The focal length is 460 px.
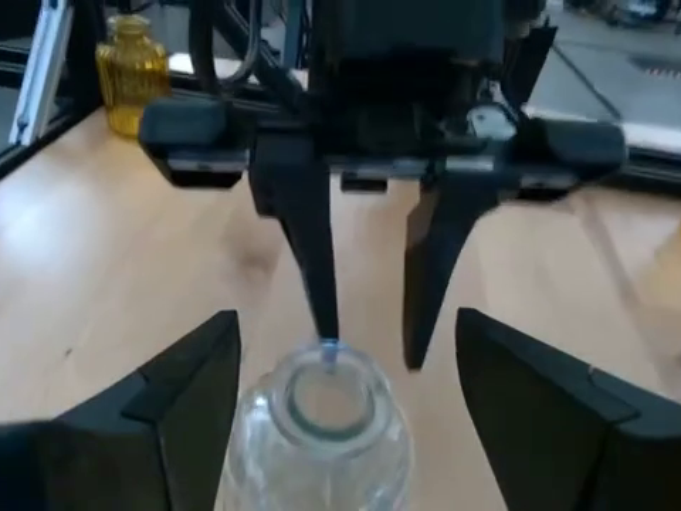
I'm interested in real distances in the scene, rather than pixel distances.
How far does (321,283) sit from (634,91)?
388.7 cm

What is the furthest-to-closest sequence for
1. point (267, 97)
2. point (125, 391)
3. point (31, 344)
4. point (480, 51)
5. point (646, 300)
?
point (267, 97) → point (646, 300) → point (31, 344) → point (480, 51) → point (125, 391)

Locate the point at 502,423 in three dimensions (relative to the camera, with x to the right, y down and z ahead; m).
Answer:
(0.029, 0.031, 0.087)

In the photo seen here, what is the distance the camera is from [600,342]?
0.296 metres

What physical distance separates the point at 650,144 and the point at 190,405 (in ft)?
1.913

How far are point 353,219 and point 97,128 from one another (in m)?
0.271

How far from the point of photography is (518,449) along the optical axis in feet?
0.270

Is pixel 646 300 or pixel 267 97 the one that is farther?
pixel 267 97

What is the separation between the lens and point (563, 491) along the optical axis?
0.233 ft

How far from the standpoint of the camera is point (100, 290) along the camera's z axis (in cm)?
26.9

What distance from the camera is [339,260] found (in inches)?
12.66

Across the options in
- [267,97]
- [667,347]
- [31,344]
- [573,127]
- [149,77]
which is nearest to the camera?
[573,127]

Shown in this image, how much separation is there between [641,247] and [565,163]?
26.3 cm

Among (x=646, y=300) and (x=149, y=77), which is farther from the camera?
(x=149, y=77)

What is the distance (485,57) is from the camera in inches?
5.49

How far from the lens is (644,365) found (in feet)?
0.938

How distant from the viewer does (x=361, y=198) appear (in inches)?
15.27

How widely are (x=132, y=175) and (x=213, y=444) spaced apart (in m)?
0.343

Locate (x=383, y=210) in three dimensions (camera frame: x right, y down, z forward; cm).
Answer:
(3.4, -3.6, 37.9)

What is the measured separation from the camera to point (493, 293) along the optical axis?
0.317 m

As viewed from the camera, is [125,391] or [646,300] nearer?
[125,391]

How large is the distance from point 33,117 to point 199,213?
194 mm

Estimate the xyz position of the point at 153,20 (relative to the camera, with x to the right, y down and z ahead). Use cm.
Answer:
(-17.1, -21.5, 40.5)
